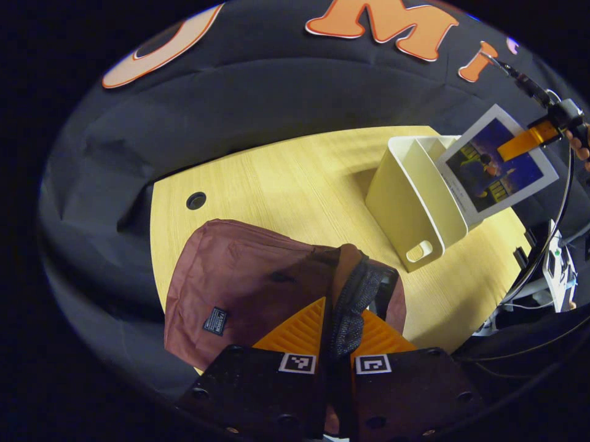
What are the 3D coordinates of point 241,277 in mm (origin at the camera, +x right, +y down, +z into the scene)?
(-95, 107, 316)

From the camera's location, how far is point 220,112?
0.353 meters

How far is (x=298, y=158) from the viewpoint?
1.762 ft

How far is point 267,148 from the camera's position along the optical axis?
0.555 m

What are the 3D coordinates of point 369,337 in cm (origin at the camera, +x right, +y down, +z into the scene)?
(3.7, 7.1, 8.3)

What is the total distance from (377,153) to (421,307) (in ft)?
1.710

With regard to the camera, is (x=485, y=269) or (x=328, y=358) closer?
(x=328, y=358)

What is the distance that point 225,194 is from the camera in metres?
0.475

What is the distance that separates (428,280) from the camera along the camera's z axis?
34.6cm

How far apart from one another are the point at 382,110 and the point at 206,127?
1.711 feet

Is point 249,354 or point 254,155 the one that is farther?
point 254,155

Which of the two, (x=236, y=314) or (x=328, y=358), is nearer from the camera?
(x=328, y=358)

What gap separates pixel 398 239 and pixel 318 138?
435 millimetres

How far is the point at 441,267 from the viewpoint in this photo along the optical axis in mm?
357

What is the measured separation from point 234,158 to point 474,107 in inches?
34.41

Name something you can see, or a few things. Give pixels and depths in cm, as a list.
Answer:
- maroon schoolbag [233,282]: 31.1 cm

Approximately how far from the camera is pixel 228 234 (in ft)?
1.125

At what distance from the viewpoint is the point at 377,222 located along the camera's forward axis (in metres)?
0.429
